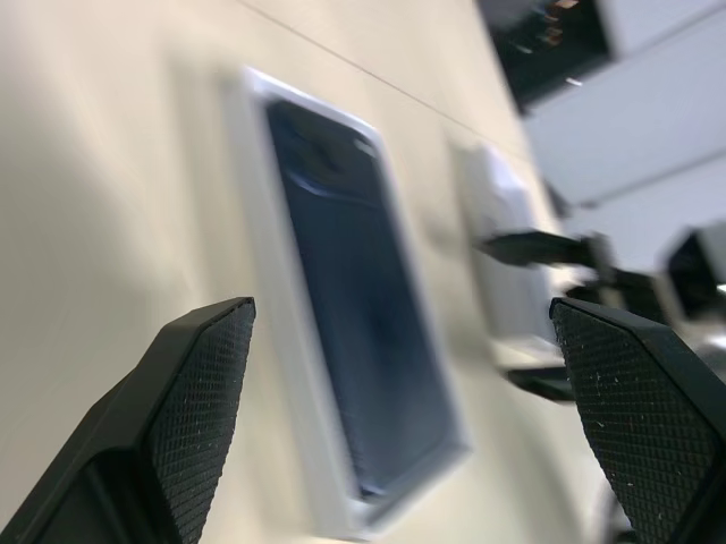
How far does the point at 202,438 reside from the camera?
7.3 cm

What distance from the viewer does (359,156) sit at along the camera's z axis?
9.77 inches

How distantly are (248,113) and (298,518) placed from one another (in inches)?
6.40

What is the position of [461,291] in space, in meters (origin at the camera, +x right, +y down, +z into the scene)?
(0.072, 0.014, 0.333)

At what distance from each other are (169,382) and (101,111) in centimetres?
13.1

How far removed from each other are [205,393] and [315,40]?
0.912ft

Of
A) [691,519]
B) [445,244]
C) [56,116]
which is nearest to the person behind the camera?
[691,519]

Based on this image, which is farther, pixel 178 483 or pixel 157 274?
pixel 157 274

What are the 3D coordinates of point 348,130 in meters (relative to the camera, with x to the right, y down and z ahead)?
(-0.008, -0.079, 0.248)

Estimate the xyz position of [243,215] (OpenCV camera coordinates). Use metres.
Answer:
(-0.050, -0.024, 0.187)

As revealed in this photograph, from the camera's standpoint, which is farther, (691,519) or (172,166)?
(172,166)

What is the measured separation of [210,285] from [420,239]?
179 millimetres

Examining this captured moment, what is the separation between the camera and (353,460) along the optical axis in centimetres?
16.8

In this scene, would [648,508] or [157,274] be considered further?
[157,274]

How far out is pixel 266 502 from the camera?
15.0 cm

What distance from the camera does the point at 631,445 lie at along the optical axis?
7.3cm

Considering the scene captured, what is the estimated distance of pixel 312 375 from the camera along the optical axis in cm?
16.7

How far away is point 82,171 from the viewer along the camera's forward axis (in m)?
0.14

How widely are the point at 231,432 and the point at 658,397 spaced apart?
76mm

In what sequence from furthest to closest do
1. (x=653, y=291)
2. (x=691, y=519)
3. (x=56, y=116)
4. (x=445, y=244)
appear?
(x=445, y=244) > (x=653, y=291) > (x=56, y=116) > (x=691, y=519)

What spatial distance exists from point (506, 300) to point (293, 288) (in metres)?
0.24

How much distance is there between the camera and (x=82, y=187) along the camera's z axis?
13.8 centimetres

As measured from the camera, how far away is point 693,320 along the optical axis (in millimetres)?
237
